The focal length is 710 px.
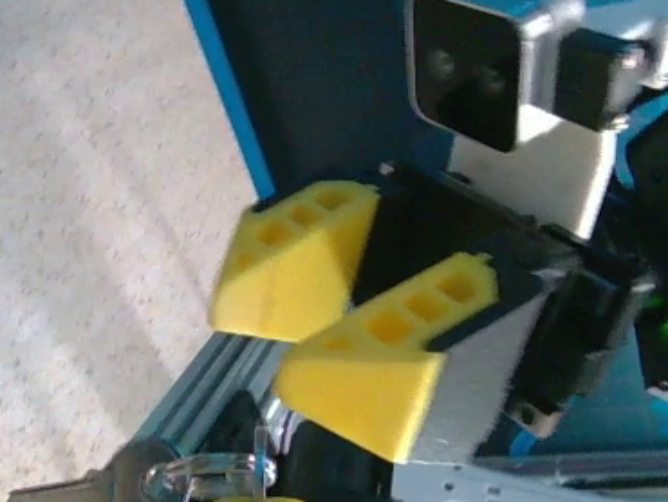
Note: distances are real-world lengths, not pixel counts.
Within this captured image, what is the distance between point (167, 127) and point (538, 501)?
1.281 feet

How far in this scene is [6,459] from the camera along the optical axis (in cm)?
36.2

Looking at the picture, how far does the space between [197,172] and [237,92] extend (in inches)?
5.90

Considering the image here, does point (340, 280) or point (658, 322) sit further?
point (658, 322)

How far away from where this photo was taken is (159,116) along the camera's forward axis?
564 mm

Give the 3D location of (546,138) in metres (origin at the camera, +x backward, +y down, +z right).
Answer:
(-0.211, -0.032, 0.060)

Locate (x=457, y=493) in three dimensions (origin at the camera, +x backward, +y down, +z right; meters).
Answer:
(-0.455, 0.155, 0.078)

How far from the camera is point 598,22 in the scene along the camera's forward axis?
7.49 inches

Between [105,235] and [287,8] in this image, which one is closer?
[105,235]

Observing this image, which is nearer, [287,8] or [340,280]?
[340,280]

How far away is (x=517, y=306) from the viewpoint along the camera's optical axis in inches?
7.27

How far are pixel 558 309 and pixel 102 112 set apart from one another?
1.263 ft

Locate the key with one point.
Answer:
(83, 492)

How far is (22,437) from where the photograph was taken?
375mm

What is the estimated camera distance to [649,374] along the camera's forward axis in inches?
11.31

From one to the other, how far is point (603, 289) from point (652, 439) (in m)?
0.65

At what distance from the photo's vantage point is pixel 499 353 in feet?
0.62

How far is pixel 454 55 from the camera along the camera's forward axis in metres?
0.20
